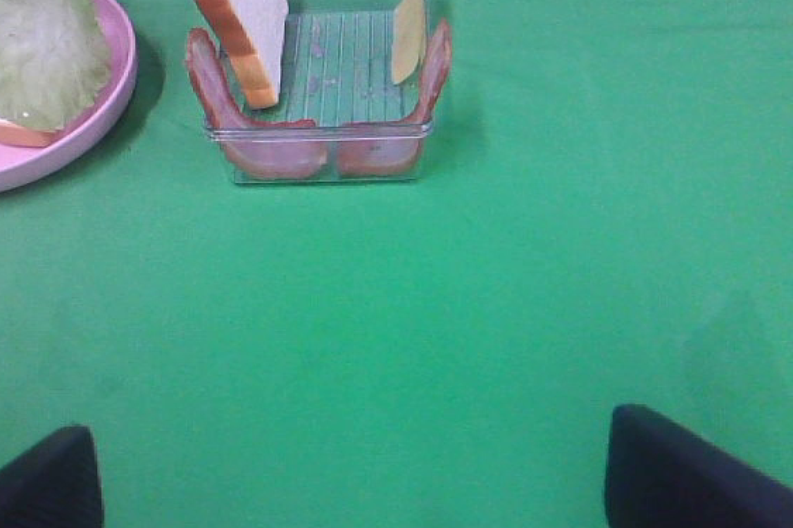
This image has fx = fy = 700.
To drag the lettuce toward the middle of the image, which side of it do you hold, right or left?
right
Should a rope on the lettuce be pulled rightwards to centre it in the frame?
yes
